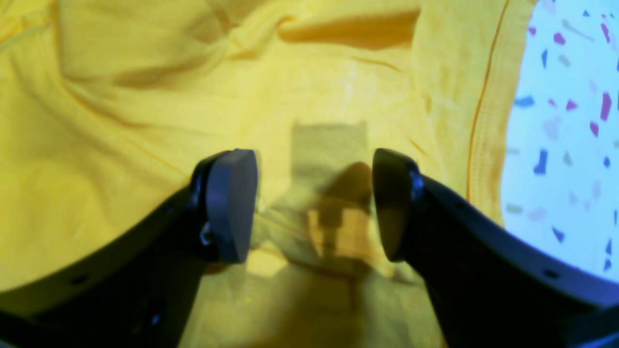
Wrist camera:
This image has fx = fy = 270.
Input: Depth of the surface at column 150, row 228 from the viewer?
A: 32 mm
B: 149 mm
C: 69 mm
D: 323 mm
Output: C
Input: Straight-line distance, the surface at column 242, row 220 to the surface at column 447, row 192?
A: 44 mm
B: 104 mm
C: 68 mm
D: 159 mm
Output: C
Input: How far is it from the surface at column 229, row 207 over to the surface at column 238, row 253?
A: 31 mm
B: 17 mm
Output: B
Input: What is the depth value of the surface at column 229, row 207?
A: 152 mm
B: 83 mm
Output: B
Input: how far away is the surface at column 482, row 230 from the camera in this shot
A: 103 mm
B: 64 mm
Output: B
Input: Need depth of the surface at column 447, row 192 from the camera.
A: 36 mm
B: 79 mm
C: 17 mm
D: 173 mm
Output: B
